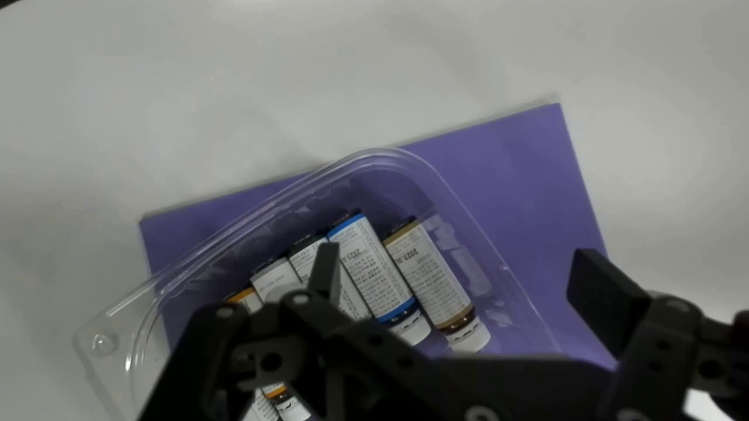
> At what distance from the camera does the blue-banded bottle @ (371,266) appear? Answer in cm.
roughly 22.5cm
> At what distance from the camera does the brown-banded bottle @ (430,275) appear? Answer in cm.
roughly 22.6cm
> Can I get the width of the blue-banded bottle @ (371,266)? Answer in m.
roughly 0.024m
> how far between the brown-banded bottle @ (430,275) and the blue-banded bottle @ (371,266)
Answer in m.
roughly 0.031m
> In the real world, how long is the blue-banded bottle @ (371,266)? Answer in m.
roughly 0.075m
